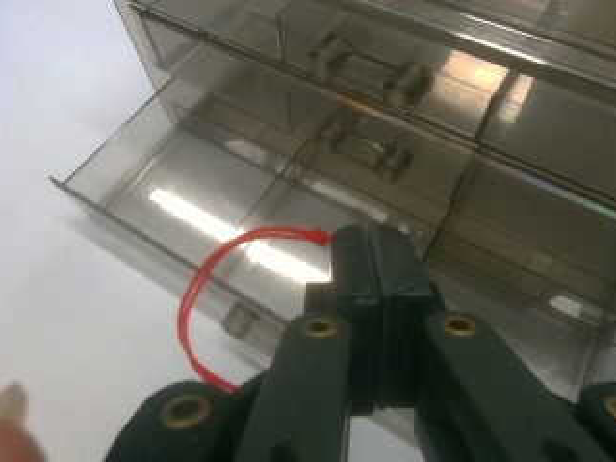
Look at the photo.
Give the depth of the point at x=574, y=153 relative to the camera. [millimeters]
Roughly 108 mm.
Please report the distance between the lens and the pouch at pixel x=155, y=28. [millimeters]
I can't find the pouch in this picture.
